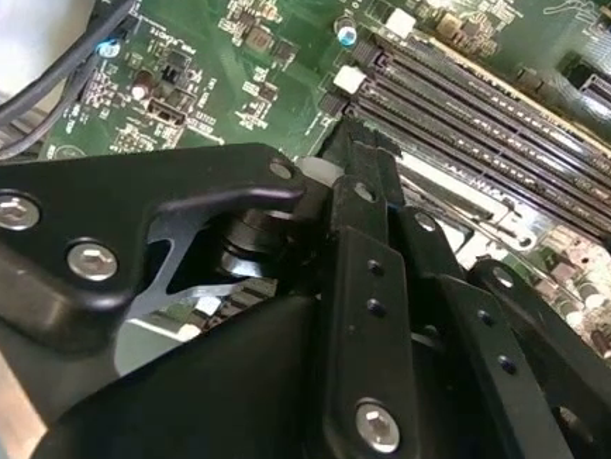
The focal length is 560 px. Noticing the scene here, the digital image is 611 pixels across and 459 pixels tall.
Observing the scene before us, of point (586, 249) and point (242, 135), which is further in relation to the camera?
point (586, 249)

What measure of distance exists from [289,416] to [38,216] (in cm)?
4.1

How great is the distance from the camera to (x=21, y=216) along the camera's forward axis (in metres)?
0.072

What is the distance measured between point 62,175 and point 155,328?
19.0 cm

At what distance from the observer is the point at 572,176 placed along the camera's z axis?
0.714 feet

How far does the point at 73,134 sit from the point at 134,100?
0.029 m

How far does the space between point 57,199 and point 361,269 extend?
46mm

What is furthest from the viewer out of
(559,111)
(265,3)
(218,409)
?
(559,111)

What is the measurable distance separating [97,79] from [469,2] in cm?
13.1

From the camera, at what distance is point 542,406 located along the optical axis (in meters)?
0.079

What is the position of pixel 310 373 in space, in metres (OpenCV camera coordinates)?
(0.001, 0.019, 0.074)

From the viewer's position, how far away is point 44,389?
0.065m

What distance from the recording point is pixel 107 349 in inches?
2.89

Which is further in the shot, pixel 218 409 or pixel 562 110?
pixel 562 110

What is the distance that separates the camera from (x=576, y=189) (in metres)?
0.218

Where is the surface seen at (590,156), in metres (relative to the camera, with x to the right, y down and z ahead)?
(0.111, -0.028, 0.211)

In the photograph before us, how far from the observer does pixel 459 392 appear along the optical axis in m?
0.083

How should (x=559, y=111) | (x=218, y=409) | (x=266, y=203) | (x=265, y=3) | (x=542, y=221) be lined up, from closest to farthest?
(x=218, y=409) → (x=266, y=203) → (x=265, y=3) → (x=559, y=111) → (x=542, y=221)

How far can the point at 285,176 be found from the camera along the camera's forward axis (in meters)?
0.110

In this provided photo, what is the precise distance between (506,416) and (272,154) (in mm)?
65

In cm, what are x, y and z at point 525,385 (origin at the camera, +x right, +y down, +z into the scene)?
(3.2, 2.2, 8.1)

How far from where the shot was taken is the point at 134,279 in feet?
0.238

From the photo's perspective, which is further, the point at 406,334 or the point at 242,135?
the point at 242,135
